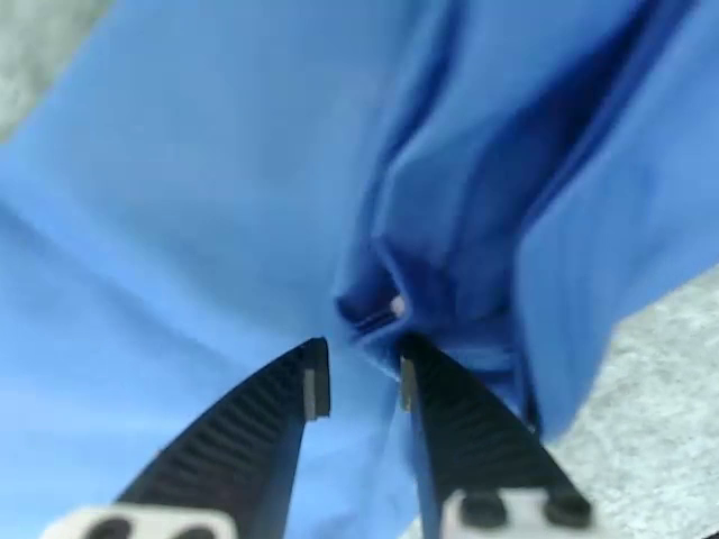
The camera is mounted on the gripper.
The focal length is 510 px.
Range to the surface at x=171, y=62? 94 millimetres
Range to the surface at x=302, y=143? 107 millimetres
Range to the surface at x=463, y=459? 90 millimetres
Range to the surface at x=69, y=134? 100 millimetres
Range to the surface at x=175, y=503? 81 millimetres
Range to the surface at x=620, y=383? 161 millimetres
